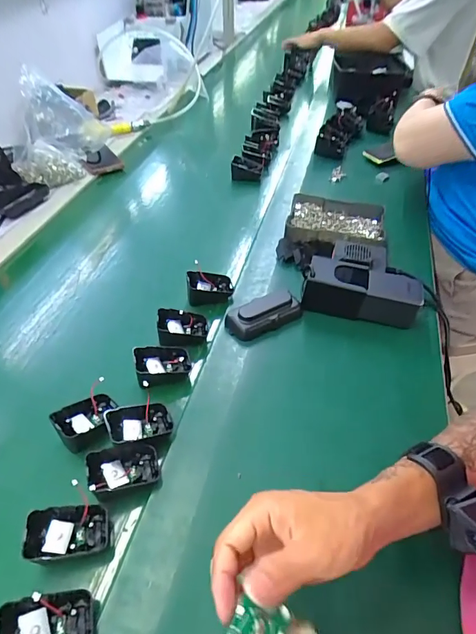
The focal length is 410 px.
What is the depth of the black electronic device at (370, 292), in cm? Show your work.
Edges: (303, 283), (423, 304)
Actual size ≈ 17.3 cm
Apparent size = √((423 - 303)² + (304 - 283)²) = 122 px
Distance = focal length · actual size / apparent size = 410 · 17.3 / 122 = 58.1 cm
